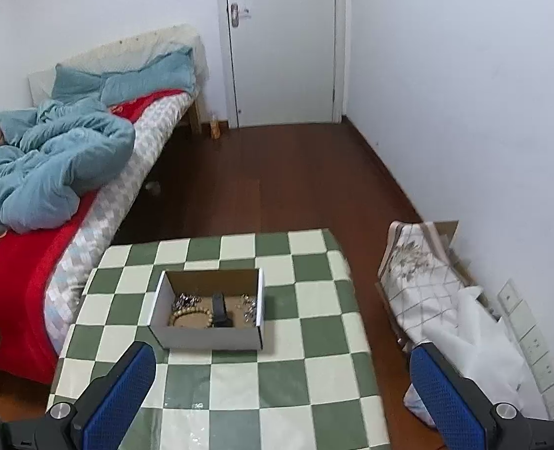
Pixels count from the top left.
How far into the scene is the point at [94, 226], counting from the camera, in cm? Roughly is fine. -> I'd say 76 centimetres.
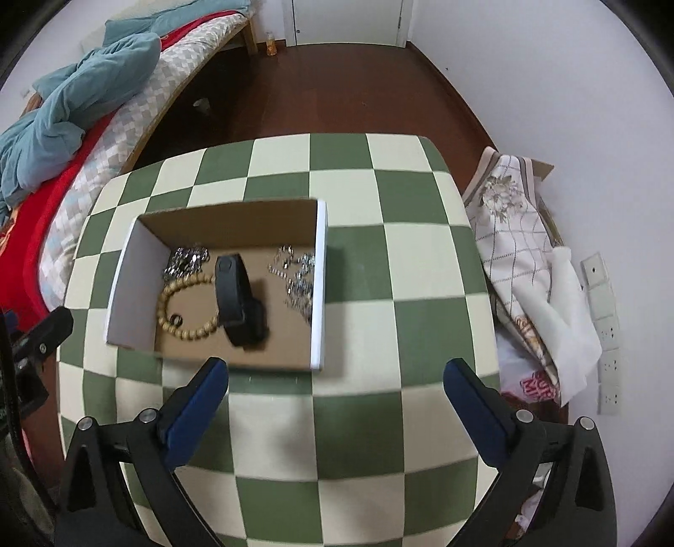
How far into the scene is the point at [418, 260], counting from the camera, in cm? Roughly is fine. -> I'd say 25 centimetres.
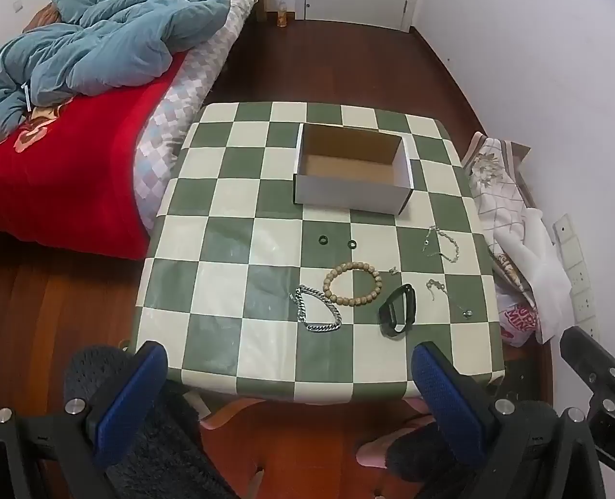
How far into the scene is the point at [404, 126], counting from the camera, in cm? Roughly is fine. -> I'd say 59 centimetres.
